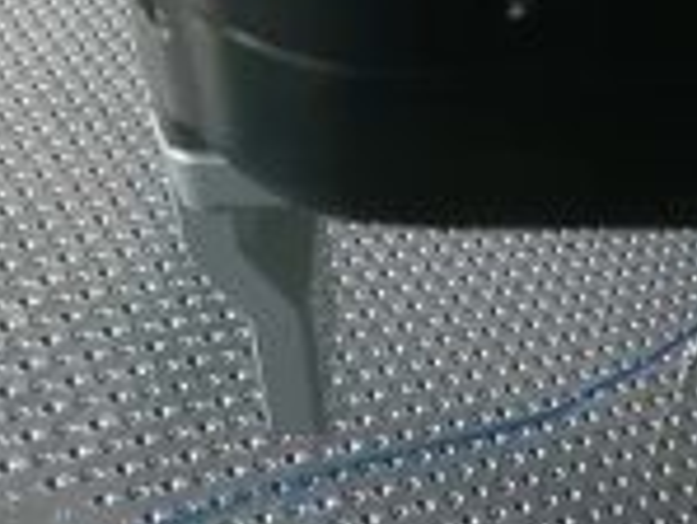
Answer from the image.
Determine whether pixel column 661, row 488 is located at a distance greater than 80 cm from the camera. Nope.
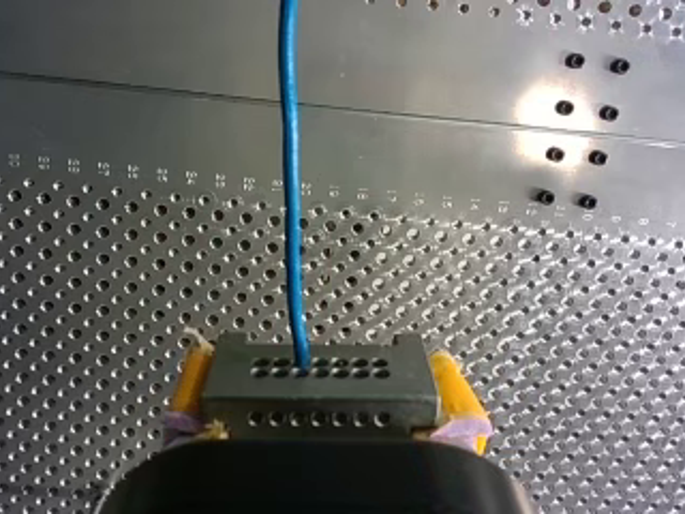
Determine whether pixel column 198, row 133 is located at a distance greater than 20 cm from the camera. Yep.
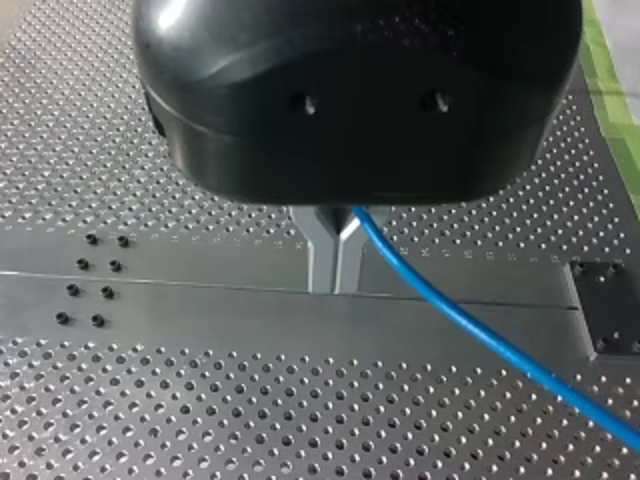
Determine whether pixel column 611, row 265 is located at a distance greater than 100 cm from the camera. Nope.
